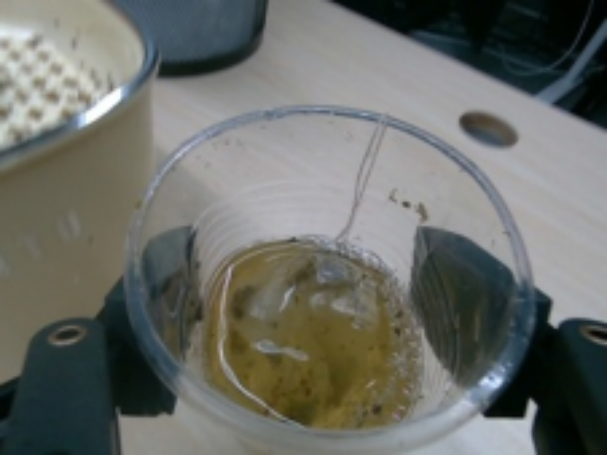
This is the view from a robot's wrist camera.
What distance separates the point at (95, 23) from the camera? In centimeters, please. The depth is 15.6 centimeters.
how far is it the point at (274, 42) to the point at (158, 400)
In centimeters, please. They're about 40.1 centimeters apart.
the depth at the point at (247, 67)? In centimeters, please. Looks like 37.2 centimeters.
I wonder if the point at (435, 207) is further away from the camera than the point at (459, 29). no
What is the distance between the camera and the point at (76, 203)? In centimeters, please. Maybe 11.9 centimeters.
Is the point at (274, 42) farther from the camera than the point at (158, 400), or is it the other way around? The point at (274, 42) lies farther out.
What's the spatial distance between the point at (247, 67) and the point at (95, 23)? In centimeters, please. Roughly 22.8 centimeters.
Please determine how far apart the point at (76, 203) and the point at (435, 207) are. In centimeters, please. Best guess: 10.3 centimeters.
